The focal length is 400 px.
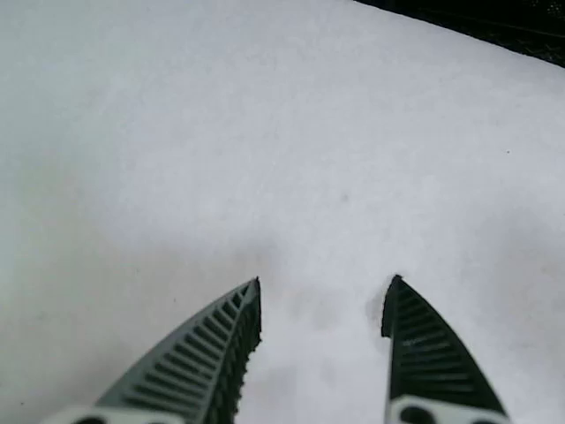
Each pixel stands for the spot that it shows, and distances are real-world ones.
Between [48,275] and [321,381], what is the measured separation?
0.132 meters

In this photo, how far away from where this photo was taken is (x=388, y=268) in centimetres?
19.9

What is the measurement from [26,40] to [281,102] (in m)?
0.168

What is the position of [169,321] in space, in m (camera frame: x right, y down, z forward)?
(-0.050, 0.048, 0.178)

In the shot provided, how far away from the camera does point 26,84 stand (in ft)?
0.775

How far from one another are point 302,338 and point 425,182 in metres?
0.113

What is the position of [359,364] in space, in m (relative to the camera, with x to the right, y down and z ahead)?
(0.034, 0.066, 0.176)

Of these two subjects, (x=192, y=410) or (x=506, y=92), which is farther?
(x=506, y=92)

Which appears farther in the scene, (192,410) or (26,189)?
(26,189)

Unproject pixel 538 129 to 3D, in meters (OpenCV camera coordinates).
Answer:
(0.162, -0.053, 0.254)

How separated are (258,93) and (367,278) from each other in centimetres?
13.2

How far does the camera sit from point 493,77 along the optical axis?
0.273m

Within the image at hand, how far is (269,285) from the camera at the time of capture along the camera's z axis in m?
0.190

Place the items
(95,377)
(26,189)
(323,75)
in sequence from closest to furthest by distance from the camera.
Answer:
(95,377) < (26,189) < (323,75)

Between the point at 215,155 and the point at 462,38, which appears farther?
the point at 462,38

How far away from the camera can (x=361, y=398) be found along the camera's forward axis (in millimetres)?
169

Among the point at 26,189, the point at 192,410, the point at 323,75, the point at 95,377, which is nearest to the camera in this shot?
the point at 192,410

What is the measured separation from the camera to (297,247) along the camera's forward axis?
0.200m

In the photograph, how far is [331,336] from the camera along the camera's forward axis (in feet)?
0.593

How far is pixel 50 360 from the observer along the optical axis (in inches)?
6.54

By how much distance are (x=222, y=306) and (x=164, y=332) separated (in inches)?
3.00

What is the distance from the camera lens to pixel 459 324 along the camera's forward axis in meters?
0.189
